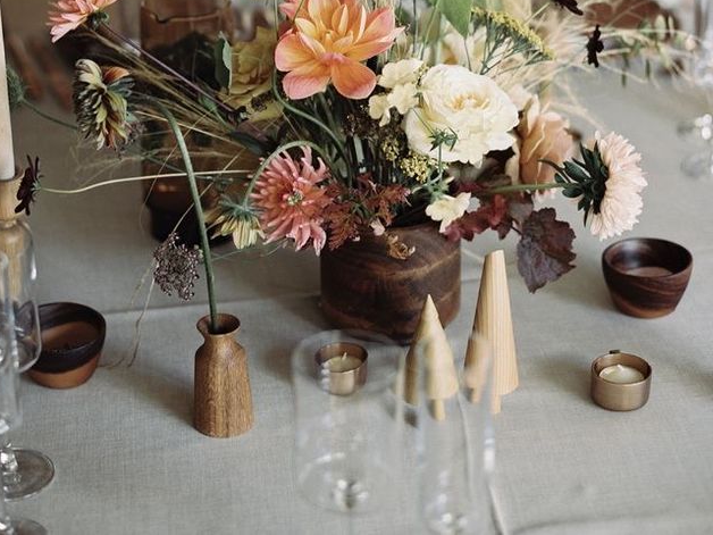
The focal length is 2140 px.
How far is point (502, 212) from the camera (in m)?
1.499
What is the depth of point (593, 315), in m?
1.613
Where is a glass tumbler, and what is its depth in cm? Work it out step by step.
Location: (346, 420)
Edge pixels: (344, 332), (349, 513)
Size in the image = sqrt((349 - 344)^2 + (513 - 332)^2) = 181 px
Physical size ≈ 10.9 cm
Depth = focal length * physical size / size in the image = 2140 * 10.9 / 181 = 128.9 cm
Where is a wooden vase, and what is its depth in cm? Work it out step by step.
Location: (392, 281)
Edge pixels: (321, 297), (460, 264)
Size in the image = sqrt((460 - 321)^2 + (297 - 264)^2) = 143 px
Physical size ≈ 10.2 cm
Depth = focal length * physical size / size in the image = 2140 * 10.2 / 143 = 152.6 cm
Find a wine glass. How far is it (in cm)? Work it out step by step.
Location: (28, 349)
Edge pixels: (1, 224), (15, 499)
Size in the image = sqrt((15 - 1)^2 + (499 - 224)^2) = 275 px
Physical size ≈ 18.3 cm
Depth = focal length * physical size / size in the image = 2140 * 18.3 / 275 = 142.4 cm
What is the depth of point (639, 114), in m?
1.968
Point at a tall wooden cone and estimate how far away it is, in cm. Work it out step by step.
Location: (495, 329)
Edge pixels: (492, 251), (497, 412)
Size in the image = sqrt((497 - 492)^2 + (412 - 251)^2) = 161 px
Physical size ≈ 11.3 cm
Depth = focal length * physical size / size in the image = 2140 * 11.3 / 161 = 150.2 cm
